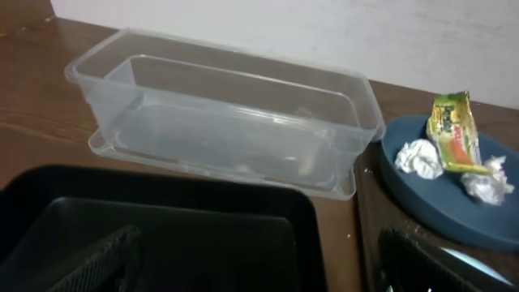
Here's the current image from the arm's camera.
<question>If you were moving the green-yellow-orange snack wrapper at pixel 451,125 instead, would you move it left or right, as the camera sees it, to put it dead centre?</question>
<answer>Left.</answer>
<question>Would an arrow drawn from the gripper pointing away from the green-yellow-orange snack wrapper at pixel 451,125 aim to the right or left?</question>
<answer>Left.</answer>
